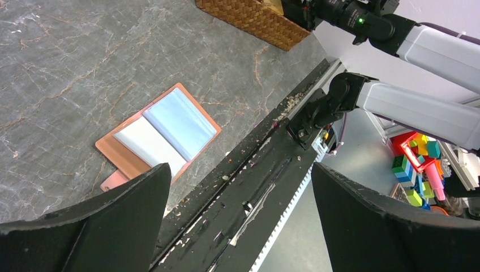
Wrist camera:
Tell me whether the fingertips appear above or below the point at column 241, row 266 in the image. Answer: above
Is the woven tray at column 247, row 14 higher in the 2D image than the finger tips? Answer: yes
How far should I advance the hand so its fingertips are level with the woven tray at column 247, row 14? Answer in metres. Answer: 0.43
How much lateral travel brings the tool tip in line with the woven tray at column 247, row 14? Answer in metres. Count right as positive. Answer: 0.01
